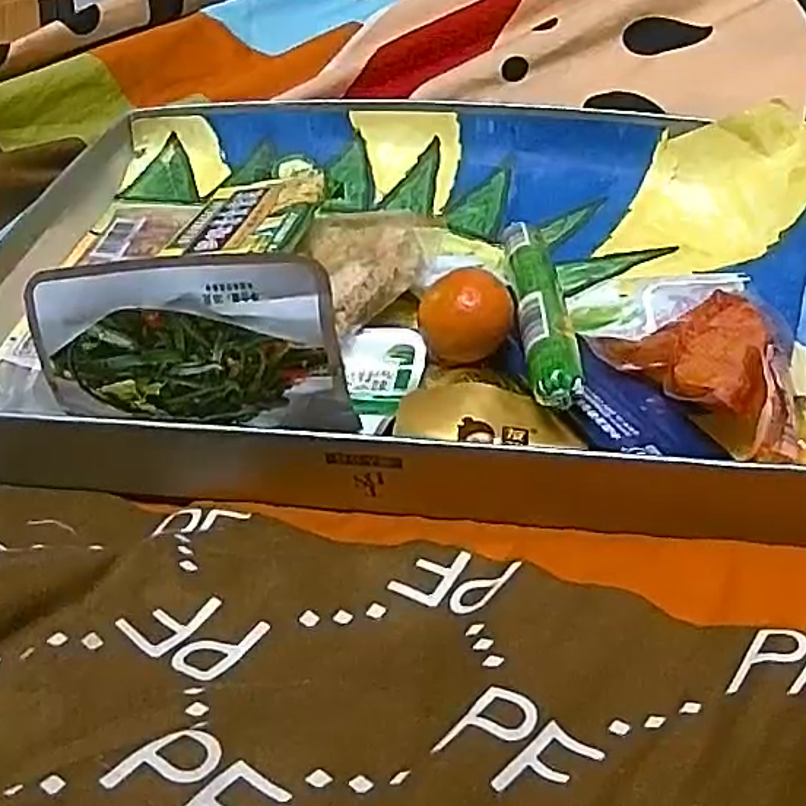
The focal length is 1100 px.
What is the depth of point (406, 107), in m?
0.499
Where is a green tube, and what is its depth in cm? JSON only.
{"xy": [545, 320], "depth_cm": 36.5}
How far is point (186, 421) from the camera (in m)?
0.333
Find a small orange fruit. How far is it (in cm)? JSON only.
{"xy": [467, 314], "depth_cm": 37.1}
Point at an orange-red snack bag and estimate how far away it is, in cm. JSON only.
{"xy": [716, 355], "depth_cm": 35.7}
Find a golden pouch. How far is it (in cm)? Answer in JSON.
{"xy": [491, 424], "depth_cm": 35.4}
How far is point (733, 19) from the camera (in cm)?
51.7
